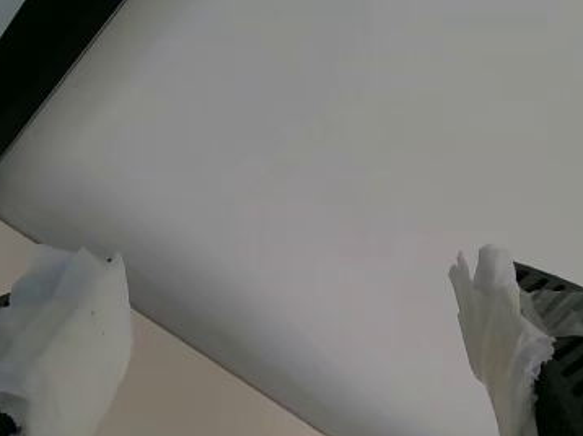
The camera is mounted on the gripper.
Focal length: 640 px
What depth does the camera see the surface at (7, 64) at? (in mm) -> The surface at (7, 64) sits about 420 mm away.
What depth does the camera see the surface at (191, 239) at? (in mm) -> The surface at (191, 239) sits about 535 mm away.
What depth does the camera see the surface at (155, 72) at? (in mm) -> The surface at (155, 72) sits about 450 mm away.
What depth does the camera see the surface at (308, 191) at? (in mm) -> The surface at (308, 191) sits about 487 mm away.
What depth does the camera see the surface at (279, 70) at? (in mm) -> The surface at (279, 70) sits about 435 mm away.
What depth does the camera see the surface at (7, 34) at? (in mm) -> The surface at (7, 34) sits about 407 mm away.
